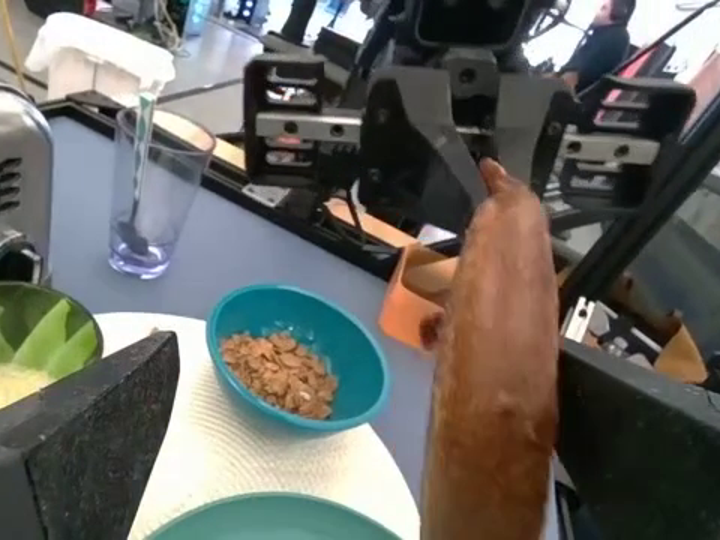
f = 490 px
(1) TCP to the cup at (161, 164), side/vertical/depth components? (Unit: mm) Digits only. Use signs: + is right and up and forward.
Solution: (-134, 3, 326)
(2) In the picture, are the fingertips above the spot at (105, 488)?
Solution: yes
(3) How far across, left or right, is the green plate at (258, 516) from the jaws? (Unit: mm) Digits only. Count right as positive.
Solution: -40
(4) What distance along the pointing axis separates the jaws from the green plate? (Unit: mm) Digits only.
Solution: 141
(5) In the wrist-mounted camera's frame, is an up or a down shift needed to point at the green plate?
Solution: down
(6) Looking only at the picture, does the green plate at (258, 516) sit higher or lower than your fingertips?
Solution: lower
